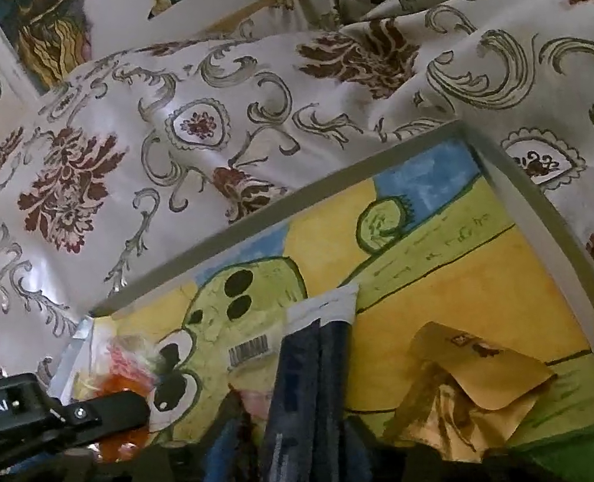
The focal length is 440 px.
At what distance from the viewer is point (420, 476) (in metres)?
0.072

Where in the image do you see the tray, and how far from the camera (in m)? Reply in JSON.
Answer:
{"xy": [576, 265], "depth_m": 0.143}

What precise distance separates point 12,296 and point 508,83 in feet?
1.674

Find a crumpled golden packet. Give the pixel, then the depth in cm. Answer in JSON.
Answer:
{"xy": [476, 382], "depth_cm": 13.6}

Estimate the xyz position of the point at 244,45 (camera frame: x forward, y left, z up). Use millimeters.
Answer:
(476, 59, 233)

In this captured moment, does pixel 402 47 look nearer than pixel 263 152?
No

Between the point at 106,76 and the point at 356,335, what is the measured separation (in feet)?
1.695

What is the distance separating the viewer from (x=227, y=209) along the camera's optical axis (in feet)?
1.195

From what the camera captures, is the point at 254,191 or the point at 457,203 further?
the point at 254,191

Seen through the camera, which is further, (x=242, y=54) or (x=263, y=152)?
(x=242, y=54)

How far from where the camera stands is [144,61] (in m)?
0.530

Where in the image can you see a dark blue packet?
(310,382)

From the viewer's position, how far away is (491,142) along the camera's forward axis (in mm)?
226

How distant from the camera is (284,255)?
30.1cm

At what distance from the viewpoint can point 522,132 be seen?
24.6 centimetres

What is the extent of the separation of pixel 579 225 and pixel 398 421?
12.6 cm

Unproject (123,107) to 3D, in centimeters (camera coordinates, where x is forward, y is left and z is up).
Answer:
(48.6, 20.6, 16.9)

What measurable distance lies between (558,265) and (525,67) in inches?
5.67

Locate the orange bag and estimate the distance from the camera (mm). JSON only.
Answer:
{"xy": [116, 377], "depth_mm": 316}

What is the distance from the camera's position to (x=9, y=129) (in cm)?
85.5

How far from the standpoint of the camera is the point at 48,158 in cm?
50.4
